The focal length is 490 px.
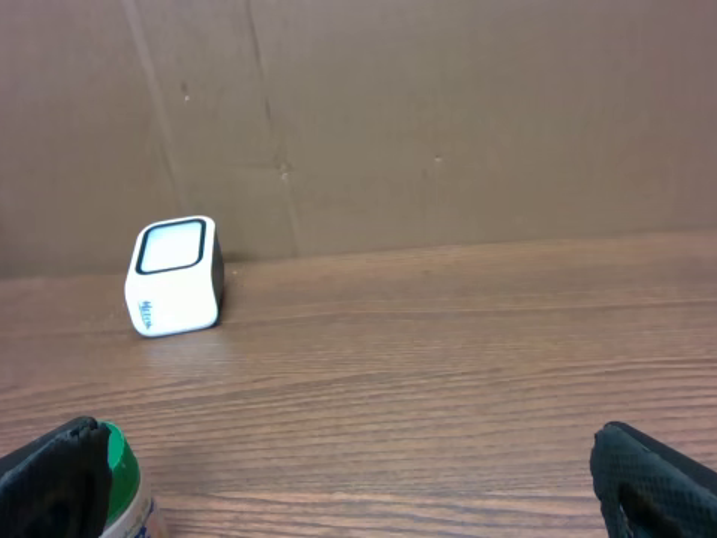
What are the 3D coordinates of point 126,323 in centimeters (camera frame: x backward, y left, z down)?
(-54.9, 26.3, 6.2)

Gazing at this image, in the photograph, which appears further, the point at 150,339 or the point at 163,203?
the point at 163,203

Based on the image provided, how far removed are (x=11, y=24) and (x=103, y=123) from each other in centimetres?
14.3

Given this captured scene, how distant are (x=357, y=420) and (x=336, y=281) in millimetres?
235

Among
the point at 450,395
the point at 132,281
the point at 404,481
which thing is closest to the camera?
the point at 404,481

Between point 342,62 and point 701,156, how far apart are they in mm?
420

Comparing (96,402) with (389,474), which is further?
(96,402)

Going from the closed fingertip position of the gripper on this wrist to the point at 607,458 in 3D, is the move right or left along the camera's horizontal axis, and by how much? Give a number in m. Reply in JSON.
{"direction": "right", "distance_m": 0.046}

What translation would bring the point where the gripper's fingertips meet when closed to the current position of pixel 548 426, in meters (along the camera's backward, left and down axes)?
(-0.238, -0.131, 0.074)

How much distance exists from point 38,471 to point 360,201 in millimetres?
554

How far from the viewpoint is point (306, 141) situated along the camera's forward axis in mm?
589

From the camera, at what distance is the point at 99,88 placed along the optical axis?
0.590 metres

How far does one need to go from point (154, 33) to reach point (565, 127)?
482 millimetres

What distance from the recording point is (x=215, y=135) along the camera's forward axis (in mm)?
599

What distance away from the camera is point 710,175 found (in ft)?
1.802

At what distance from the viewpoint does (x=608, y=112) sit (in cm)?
53.3

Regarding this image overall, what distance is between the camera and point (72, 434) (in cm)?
8.4

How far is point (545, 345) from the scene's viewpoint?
0.414 meters

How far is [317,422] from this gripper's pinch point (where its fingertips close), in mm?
286

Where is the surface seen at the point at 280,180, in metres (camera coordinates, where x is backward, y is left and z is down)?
(-0.614, 0.099, -0.113)

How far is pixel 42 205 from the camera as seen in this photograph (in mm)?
674

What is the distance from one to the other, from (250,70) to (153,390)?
0.366m

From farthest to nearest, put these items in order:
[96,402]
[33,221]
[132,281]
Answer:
1. [33,221]
2. [132,281]
3. [96,402]

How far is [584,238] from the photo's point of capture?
59.5cm

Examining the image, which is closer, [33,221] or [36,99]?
[36,99]

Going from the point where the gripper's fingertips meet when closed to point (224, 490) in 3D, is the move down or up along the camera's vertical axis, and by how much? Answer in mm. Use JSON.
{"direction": "down", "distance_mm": 112}

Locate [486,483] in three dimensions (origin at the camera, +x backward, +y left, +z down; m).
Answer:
(-0.299, -0.079, 0.133)
